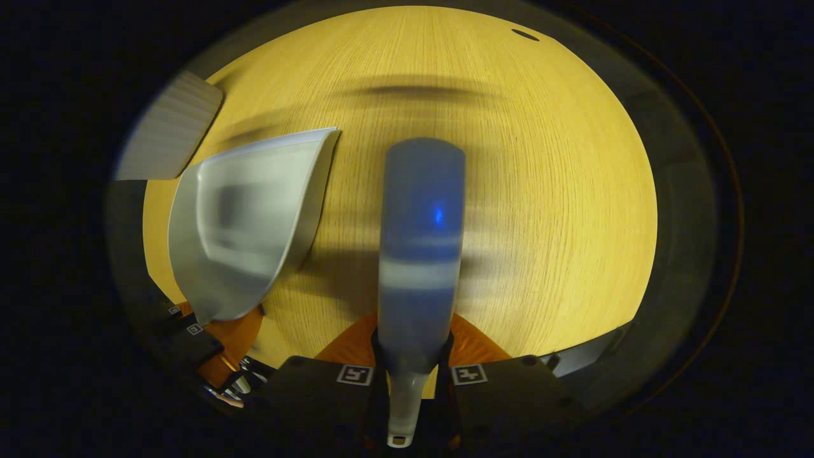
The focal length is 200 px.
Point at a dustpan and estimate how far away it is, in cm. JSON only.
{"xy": [244, 222], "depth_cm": 13.8}
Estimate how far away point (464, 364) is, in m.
0.073
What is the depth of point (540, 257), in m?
0.126
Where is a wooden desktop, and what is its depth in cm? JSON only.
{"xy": [547, 191], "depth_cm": 12.2}
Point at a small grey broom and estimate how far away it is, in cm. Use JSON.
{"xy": [420, 248], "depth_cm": 7.9}
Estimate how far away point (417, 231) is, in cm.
7.8
